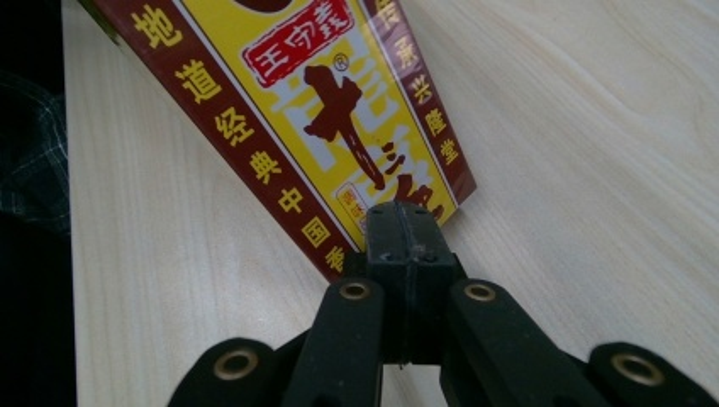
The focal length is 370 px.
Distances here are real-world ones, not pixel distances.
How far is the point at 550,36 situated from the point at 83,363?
23.5 cm

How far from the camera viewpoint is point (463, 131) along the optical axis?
0.15 meters

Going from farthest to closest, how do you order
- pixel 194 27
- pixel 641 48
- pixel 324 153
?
pixel 641 48 → pixel 324 153 → pixel 194 27

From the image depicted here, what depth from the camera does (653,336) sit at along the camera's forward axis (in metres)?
0.11

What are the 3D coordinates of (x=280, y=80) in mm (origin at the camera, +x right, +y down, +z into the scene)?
(-20, -31, 94)

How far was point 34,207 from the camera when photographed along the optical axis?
25.0cm

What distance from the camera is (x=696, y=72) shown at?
147 millimetres

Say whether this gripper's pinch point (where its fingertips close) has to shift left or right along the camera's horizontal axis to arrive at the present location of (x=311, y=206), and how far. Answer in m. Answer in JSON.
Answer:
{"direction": "left", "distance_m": 0.023}

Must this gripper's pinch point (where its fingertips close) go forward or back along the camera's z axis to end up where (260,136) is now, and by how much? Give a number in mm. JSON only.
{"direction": "back", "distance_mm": 18}

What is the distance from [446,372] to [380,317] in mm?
23

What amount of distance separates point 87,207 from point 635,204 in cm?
22.4

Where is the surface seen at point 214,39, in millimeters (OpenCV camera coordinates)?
(-33, -38, 85)

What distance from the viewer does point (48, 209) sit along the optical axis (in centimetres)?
25.2

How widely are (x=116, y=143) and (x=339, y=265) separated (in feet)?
0.51

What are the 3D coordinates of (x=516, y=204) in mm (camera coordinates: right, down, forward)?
(57, 0, 134)

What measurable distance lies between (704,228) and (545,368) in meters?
0.11

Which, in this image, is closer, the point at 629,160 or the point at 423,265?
the point at 423,265

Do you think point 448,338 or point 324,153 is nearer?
point 448,338

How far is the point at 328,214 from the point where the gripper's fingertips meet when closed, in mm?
21

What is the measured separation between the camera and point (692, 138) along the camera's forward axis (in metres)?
0.13

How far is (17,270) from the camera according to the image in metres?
0.21

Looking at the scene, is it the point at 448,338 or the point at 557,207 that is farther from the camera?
the point at 557,207

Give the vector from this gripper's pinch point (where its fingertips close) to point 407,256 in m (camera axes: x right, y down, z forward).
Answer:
(0.001, 0.004, -0.039)

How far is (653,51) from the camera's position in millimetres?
155

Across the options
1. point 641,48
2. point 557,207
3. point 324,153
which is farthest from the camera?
point 641,48

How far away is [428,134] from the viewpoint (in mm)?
110
